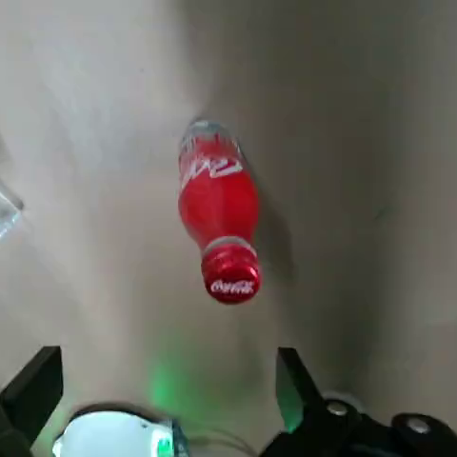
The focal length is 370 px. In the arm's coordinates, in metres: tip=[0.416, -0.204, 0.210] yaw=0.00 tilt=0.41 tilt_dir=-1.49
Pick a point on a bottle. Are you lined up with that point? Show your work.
Bottle: pixel (218, 197)
Where the gripper would land: (176, 170)
Offset right in the picture ≈ 0.027 m
Offset up in the picture ≈ 0.031 m (as if seen from straight overhead; perspective puts the point's pixel below the landing spot)
Picture right, in the arm's axes = (cos(yaw), sin(yaw)) = (cos(0.00), sin(0.00)) = (1.000, 0.000)
Picture up, in the arm's axes = (-sin(yaw), cos(yaw)) = (0.000, 1.000)
Move = offset right × picture right + offset up × picture up = 0.027 × (1.000, 0.000) + 0.031 × (0.000, 1.000) = (0.027, 0.031) m
Target = tip + move = (0.416, -0.204) + (0.027, 0.031) = (0.443, -0.173) m
Length of the move = √(0.027² + 0.031²) = 0.041 m
Lined up (within 0.02 m)? 0.041 ≥ 0.02, so no
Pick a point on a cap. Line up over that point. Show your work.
Cap: pixel (230, 266)
Where the gripper would land: (176, 170)
Offset right in the picture ≈ 0.029 m
Offset up in the picture ≈ 0.020 m (as if seen from straight overhead; perspective puts the point's pixel below the landing spot)
Picture right, in the arm's axes = (cos(yaw), sin(yaw)) = (cos(0.00), sin(0.00)) = (1.000, 0.000)
Picture up, in the arm's axes = (-sin(yaw), cos(yaw)) = (0.000, 1.000)
Move = offset right × picture right + offset up × picture up = 0.029 × (1.000, 0.000) + 0.020 × (0.000, 1.000) = (0.029, 0.020) m
Target = tip + move = (0.416, -0.204) + (0.029, 0.020) = (0.445, -0.184) m
Length of the move = √(0.029² + 0.020²) = 0.035 m
Already lined up (within 0.02 m)? 0.035 ≥ 0.02, so no
